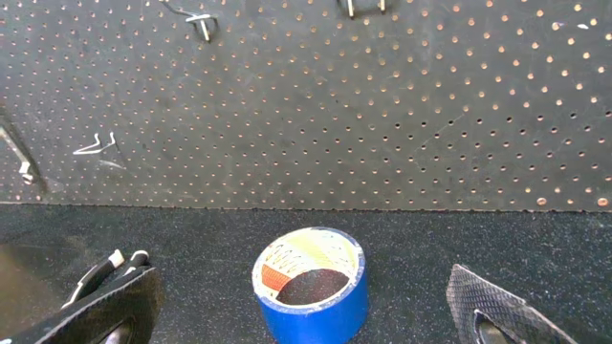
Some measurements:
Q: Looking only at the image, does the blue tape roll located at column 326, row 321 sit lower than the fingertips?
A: Yes.
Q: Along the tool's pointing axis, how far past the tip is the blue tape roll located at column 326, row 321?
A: Projected onto the approach axis, the distance from the fingertips to the blue tape roll located at column 326, row 321 comes to 7.3 centimeters.
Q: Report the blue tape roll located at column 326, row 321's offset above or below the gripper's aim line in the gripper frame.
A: For the arm to point straight at the blue tape roll located at column 326, row 321, its up/down shift in the gripper frame is 12.2 centimeters down.
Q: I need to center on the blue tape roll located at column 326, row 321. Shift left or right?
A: With respect to the fingers, the blue tape roll located at column 326, row 321 is located on the right.
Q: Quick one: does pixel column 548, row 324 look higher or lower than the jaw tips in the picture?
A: Pixel column 548, row 324 is lower in the picture.
